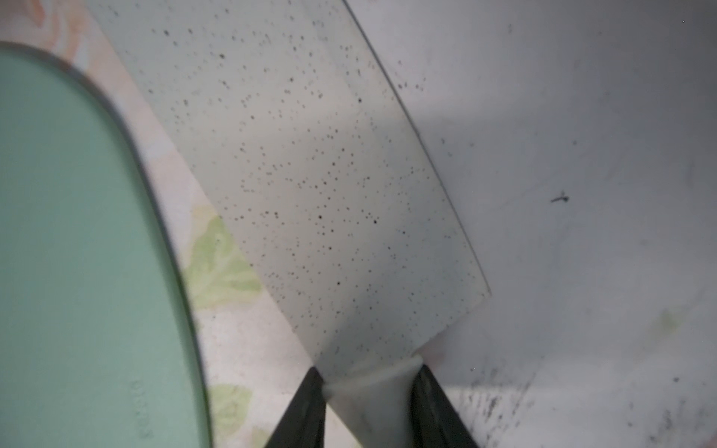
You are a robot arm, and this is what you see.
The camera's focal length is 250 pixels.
Question: distance left right from fingers to the mint-green plastic cutting board @ (x=101, y=380)? Give it in inches. Answer in JSON. Count right as positive.
Answer: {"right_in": -4.2}

Question: up or down, end-effector frame, gripper line to the mint-green plastic cutting board @ (x=101, y=380), how far
Give it in inches. Answer in JSON. Use signs: + is down.
Answer: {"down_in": 0.2}

